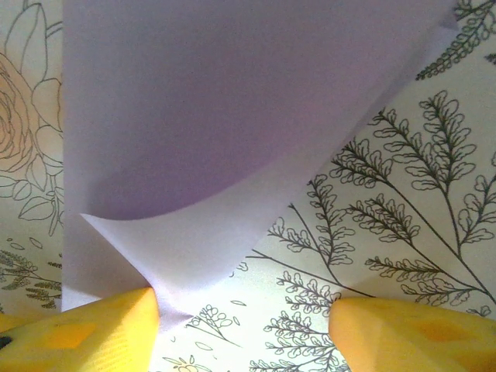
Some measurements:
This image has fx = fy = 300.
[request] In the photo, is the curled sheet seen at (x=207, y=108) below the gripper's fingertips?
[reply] No.
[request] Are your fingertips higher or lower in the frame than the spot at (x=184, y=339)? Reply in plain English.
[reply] In the frame, the fingertips appear higher than the spot at (x=184, y=339).
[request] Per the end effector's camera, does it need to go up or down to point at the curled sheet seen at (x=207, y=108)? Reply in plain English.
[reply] To line up on the curled sheet, the camera view shows the gripper should go up.
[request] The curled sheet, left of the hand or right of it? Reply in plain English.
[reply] To line up with the curled sheet, the gripper must shift left.
